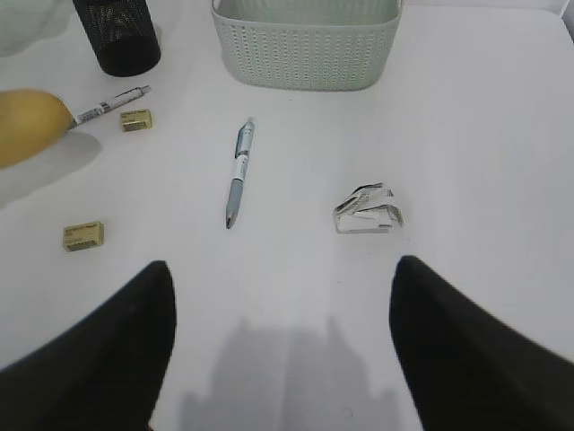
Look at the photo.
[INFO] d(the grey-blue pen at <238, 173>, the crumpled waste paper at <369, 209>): 13cm
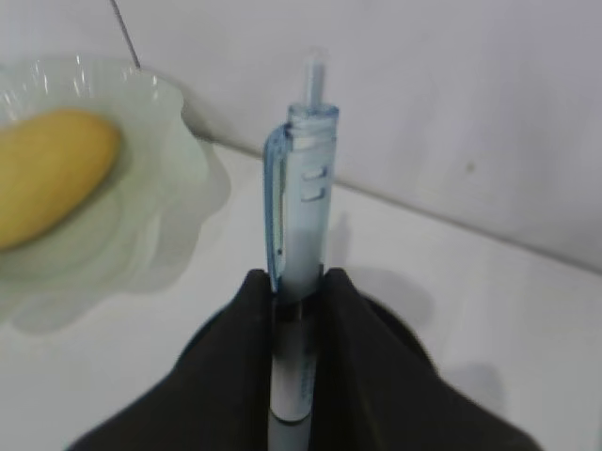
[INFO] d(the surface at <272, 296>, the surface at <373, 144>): 18cm
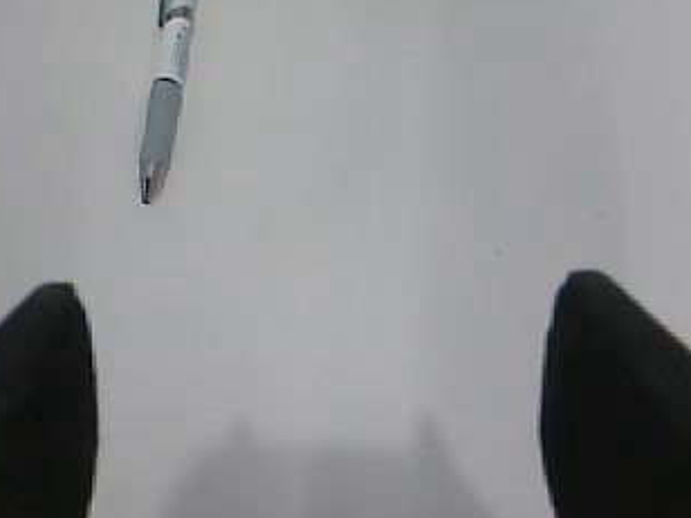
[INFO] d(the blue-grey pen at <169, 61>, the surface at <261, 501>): 17cm
